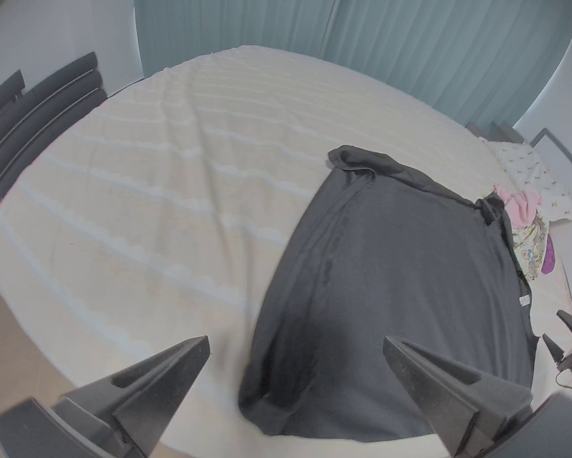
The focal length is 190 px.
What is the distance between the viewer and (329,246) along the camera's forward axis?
0.652 ft

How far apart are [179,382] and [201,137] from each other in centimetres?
30.4

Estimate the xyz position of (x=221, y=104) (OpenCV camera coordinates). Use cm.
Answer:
(-13.3, -25.8, 35.0)

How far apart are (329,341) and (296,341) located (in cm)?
3.0

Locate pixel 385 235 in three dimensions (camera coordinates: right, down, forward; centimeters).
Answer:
(12.5, 0.7, 22.2)

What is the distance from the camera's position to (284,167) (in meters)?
0.263

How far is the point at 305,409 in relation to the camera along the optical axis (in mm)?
109

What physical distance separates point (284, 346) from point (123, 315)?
148 millimetres

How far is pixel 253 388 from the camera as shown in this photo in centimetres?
11.1

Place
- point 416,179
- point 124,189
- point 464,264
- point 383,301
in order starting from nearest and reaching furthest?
point 383,301 → point 124,189 → point 464,264 → point 416,179

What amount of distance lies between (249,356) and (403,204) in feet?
0.943

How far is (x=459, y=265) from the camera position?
22.2 cm

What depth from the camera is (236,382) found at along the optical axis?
0.119 metres

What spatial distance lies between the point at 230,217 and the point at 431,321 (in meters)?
0.259

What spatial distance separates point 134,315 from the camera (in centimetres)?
13.3

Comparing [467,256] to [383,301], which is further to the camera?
[467,256]

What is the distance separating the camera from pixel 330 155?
10.59 inches

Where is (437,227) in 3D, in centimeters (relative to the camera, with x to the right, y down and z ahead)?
(24.4, -0.7, 25.5)

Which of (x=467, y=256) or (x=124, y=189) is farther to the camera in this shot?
(x=467, y=256)

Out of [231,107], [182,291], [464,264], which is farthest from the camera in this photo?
[231,107]

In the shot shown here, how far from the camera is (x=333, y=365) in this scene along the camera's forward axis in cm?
13.3

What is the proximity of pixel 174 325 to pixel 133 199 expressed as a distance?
16.2 centimetres

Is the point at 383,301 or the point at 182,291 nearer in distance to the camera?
the point at 182,291
